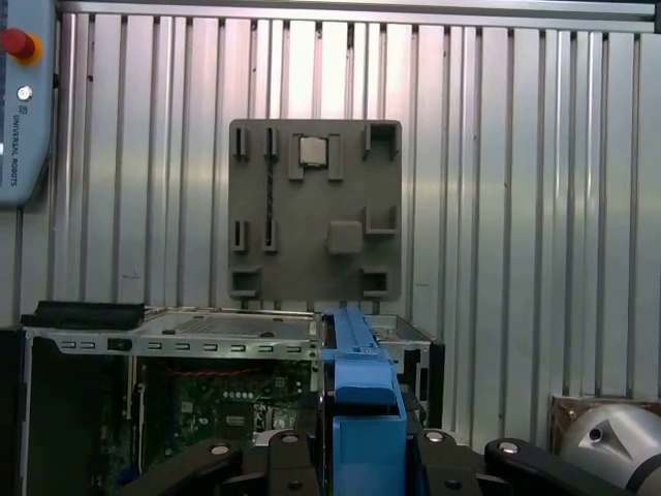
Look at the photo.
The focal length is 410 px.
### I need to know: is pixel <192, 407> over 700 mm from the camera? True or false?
False

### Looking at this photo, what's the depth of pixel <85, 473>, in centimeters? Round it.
44 cm

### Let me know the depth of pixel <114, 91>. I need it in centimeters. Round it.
50 cm

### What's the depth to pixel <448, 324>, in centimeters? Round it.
50 cm

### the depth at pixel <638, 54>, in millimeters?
510 mm

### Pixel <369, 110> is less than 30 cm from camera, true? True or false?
False

